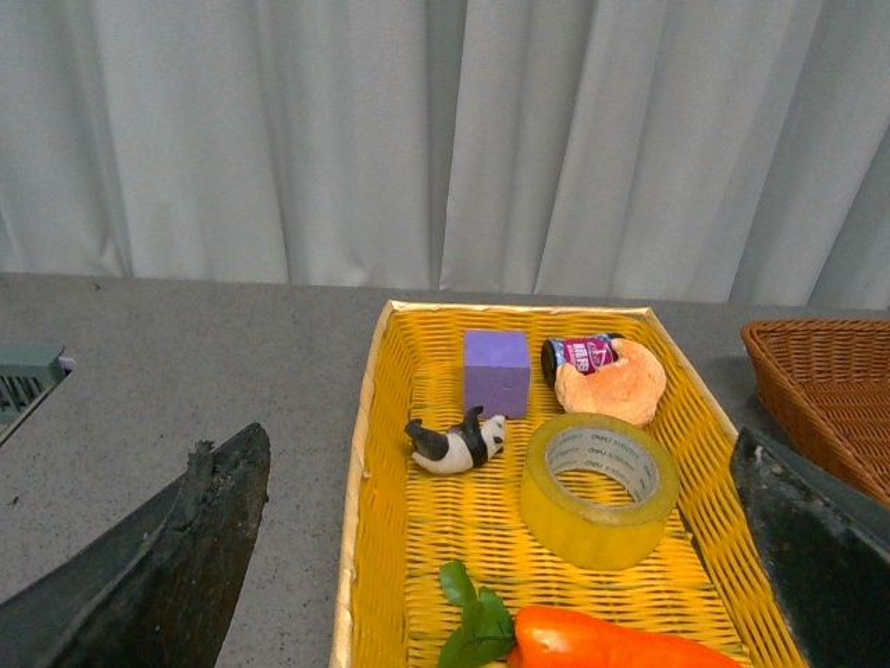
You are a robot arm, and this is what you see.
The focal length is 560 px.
Find the left/right offset of the tape at (598, 536) relative to the tips of the gripper.
Answer: right 9.1 cm
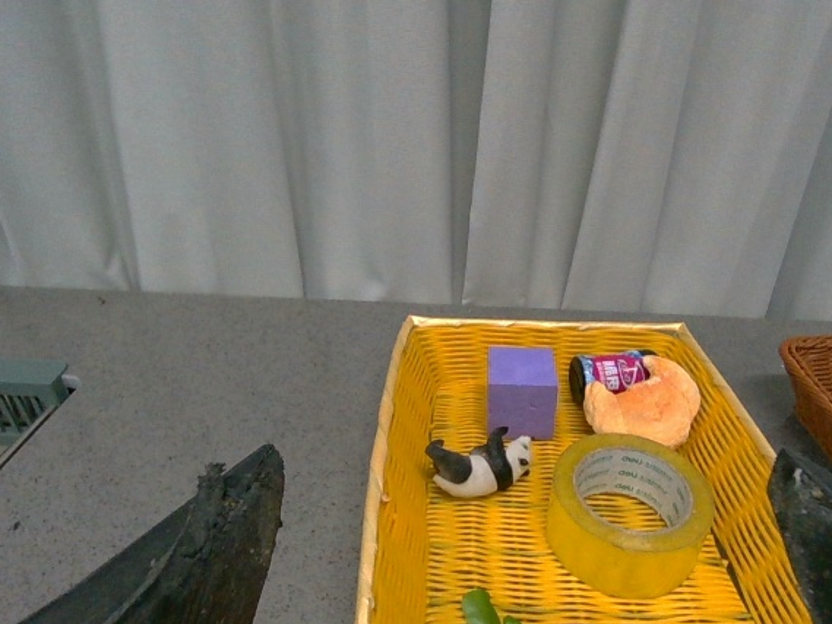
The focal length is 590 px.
Find the left/right offset of the tape at (632, 563) relative to the tips of the gripper.
Answer: right 9.2 cm
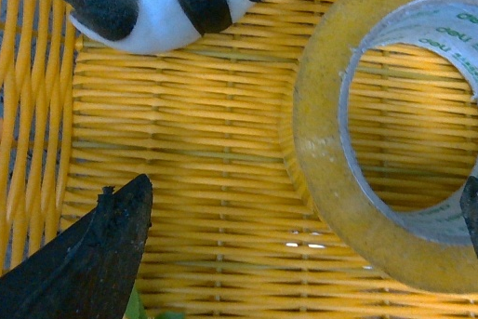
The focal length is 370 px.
Find the left/right offset of the tape at (472, 9) relative to the tips of the gripper.
Answer: right 5.8 cm
